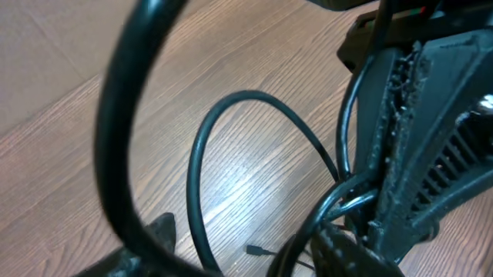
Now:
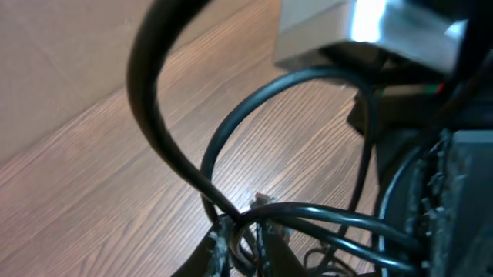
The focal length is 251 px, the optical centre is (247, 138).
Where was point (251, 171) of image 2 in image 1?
[248, 147]
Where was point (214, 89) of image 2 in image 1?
[212, 64]
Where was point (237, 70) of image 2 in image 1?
[236, 45]
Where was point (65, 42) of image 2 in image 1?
[58, 11]
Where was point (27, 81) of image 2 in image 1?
[20, 51]
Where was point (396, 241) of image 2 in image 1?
moved
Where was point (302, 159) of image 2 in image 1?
[299, 135]
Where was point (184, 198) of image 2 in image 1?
[181, 171]
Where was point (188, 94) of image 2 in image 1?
[185, 69]
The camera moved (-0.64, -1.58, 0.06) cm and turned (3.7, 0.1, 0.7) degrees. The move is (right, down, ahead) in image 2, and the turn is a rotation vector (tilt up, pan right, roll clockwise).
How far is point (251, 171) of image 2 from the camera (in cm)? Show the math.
In image 1: (248, 147)
Lens distortion: small
Corrected for the turn = (248, 147) rotated by (-3.7, -0.1, -0.7) degrees = (248, 163)
Disparity in y = 163 - 171 = -8 px, too small to triangulate
Estimated depth ≈ 44.8 cm
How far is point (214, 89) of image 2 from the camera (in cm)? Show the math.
In image 1: (212, 64)
Lens distortion: small
Corrected for the turn = (212, 64) rotated by (-3.7, -0.1, -0.7) degrees = (211, 82)
Disparity in y = 82 - 89 = -7 px, too small to triangulate
Estimated depth ≈ 53.6 cm
